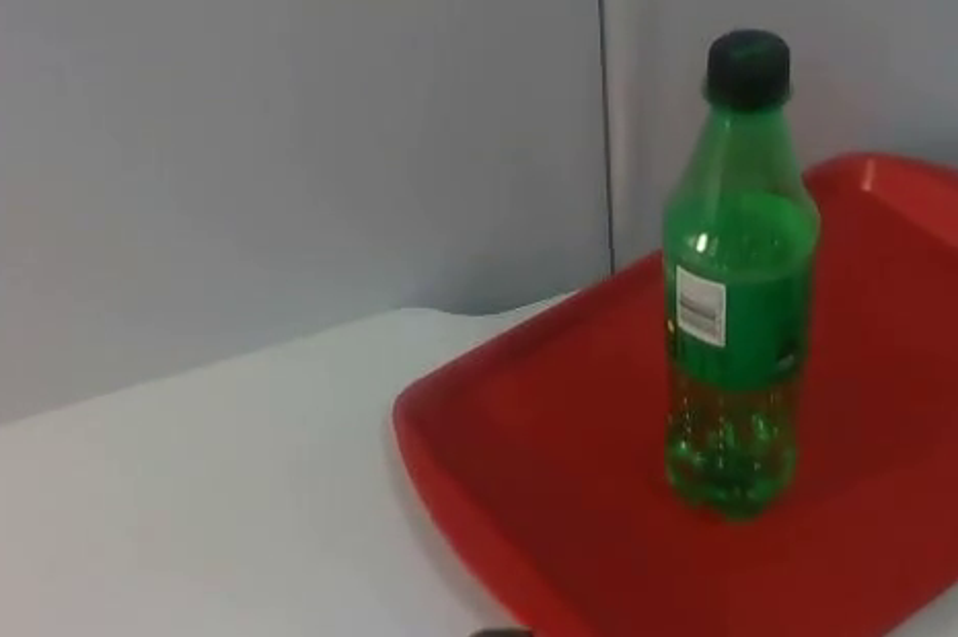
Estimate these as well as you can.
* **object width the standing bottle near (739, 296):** 0.058 metres.
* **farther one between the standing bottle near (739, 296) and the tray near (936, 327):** The tray.
